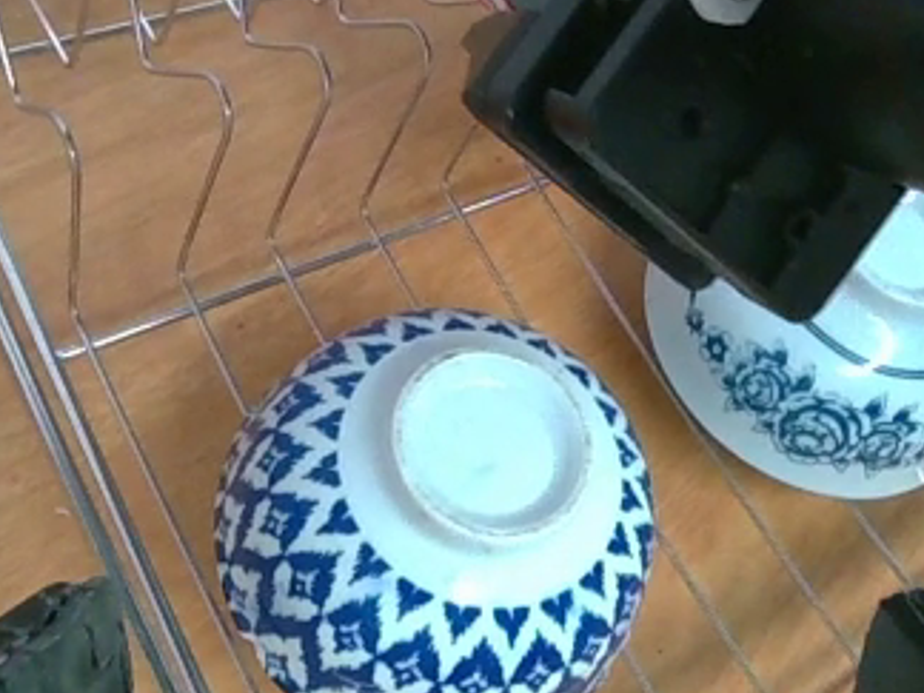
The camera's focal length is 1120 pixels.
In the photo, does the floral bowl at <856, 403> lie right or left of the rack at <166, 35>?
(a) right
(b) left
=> (a)
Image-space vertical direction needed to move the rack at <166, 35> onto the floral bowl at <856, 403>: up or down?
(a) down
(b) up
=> (a)
